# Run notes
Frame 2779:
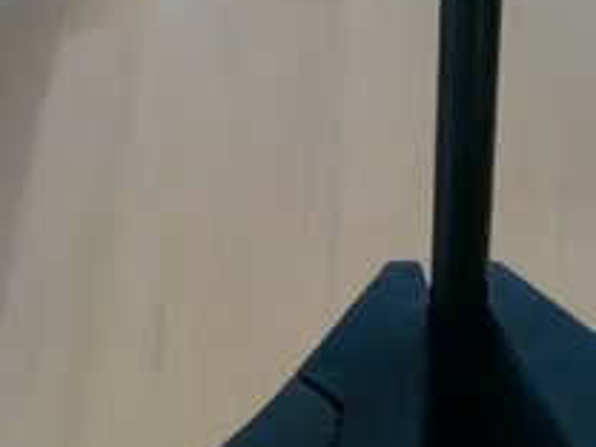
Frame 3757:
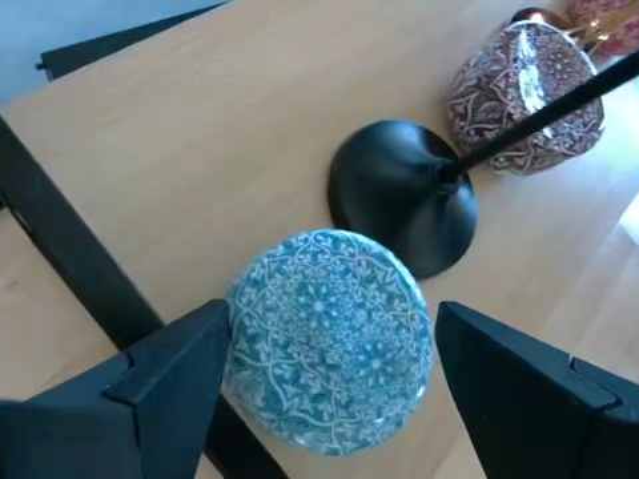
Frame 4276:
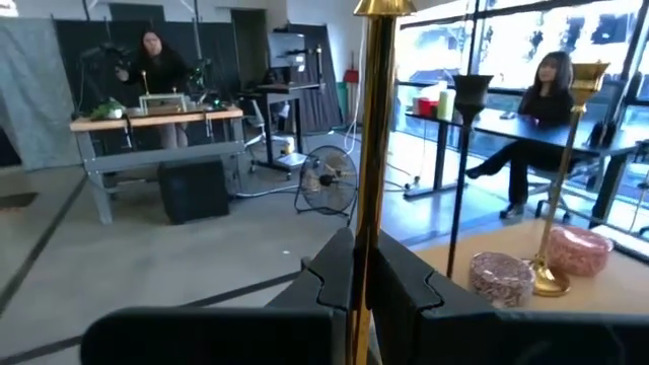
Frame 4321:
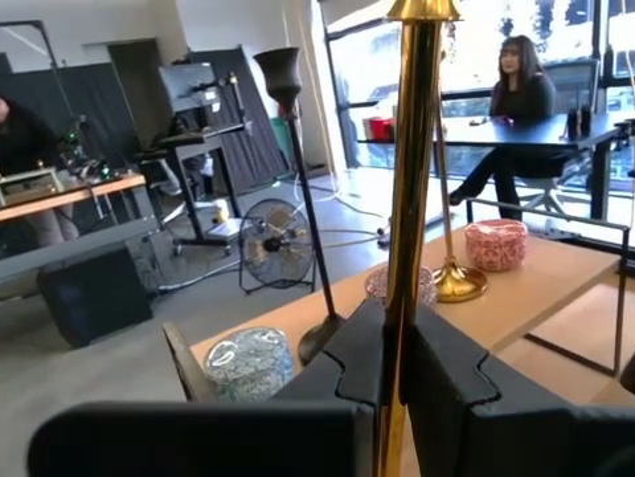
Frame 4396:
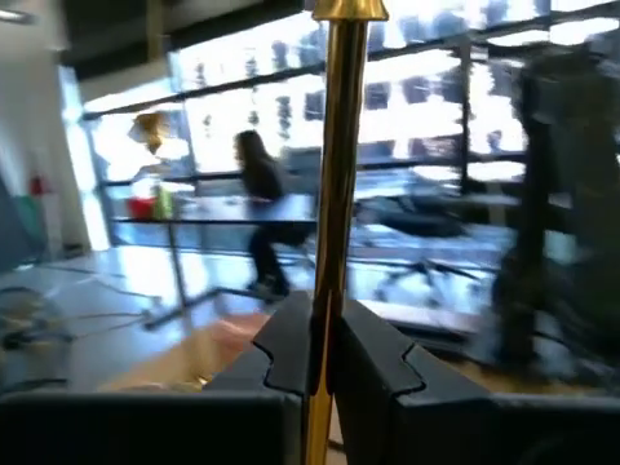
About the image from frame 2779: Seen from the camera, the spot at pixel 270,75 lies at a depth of 14.0 inches.
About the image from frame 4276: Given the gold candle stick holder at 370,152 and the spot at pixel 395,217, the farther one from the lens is the spot at pixel 395,217.
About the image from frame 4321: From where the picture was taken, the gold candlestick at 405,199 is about 3.1 inches away.
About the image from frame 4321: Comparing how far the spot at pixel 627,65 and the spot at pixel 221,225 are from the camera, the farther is the spot at pixel 221,225.
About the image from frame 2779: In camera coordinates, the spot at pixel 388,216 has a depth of 12.2 inches.
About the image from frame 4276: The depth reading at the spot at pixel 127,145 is 104.1 inches.
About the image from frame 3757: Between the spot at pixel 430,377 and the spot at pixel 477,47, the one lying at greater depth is the spot at pixel 477,47.
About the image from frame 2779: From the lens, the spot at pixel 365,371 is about 3.0 inches away.
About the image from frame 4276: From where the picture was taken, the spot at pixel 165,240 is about 95.8 inches away.
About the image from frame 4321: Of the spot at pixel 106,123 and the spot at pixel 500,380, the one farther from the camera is the spot at pixel 106,123.
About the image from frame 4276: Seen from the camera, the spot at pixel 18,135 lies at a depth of 157.1 inches.
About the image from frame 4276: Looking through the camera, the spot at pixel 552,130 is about 82.7 inches away.
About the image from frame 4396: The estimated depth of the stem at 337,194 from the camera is 3.2 inches.
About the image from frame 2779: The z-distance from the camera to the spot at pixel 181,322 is 13.0 inches.
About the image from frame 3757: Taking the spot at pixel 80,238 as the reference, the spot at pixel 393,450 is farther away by 2.1 inches.
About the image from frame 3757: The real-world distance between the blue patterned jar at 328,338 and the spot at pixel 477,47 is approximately 7.4 inches.
